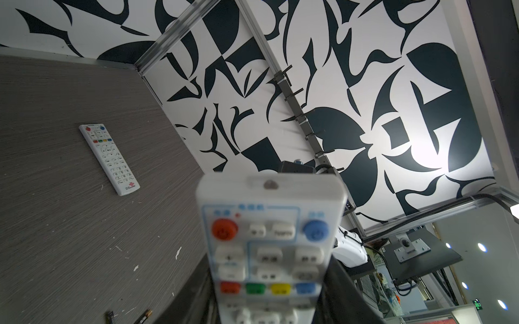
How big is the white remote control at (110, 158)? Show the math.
Real size ≈ 18.4 cm
Opposite edges: (90, 124), (130, 192)
Size in the image = √((130 - 90)² + (192 - 124)²) = 79 px
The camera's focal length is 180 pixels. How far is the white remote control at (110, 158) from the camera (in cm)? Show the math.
Distance from the camera = focal length · real size / size in the image = 180 · 18.4 / 79 = 41.9 cm
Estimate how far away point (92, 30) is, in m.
0.49
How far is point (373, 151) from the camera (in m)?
0.68
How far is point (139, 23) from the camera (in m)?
0.56
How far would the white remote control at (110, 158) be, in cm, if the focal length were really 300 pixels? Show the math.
Distance from the camera = focal length · real size / size in the image = 300 · 18.4 / 79 = 69.9 cm
